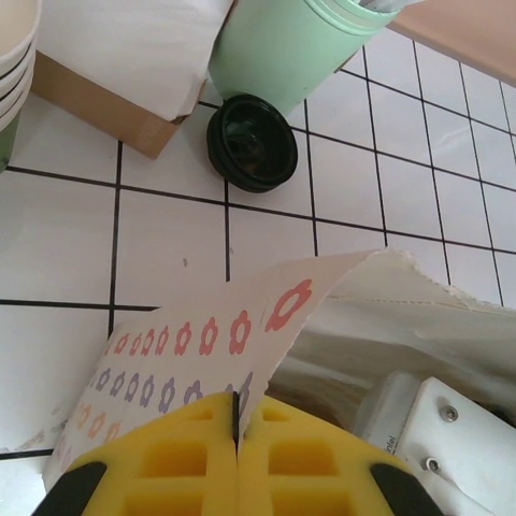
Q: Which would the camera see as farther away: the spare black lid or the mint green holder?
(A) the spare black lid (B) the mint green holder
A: A
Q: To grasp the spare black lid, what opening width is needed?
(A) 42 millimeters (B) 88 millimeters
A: B
